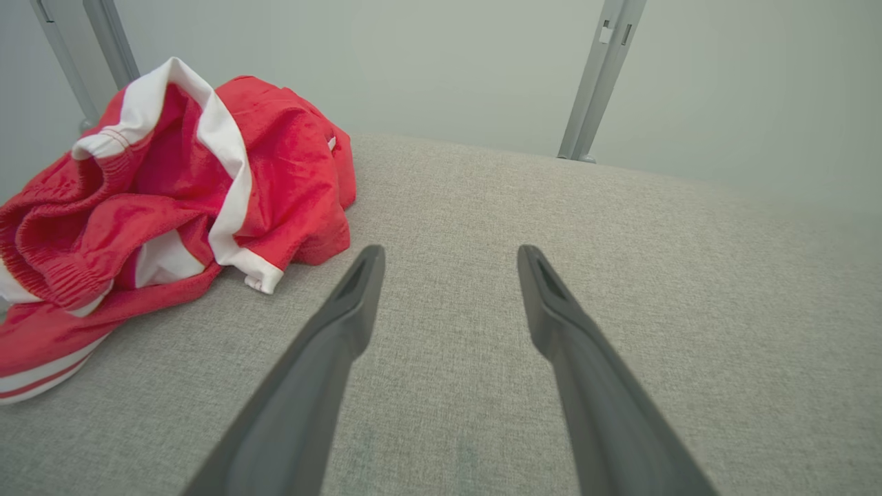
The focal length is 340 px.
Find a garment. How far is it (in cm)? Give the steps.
Position in the image: (173, 186)
Endpoints: (105, 111), (188, 301)
Size in the image = sqrt((188 - 105)^2 + (301 - 111)^2) = 207 px
Actual size ≈ 12.0 cm
Depth = focal length * actual size / size in the image = 340 * 12.0 / 207 = 19.7 cm
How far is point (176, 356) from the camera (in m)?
0.185
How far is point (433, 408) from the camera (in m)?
0.175
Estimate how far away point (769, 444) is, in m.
0.169
